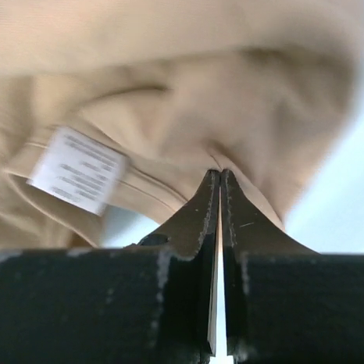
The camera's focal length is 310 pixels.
Does the white label near (78, 174) stretch wider than 6.7 cm? True or false?
false
Give me the depth of the white label near (78, 174). [centimetres] No need to be exact.
13 cm
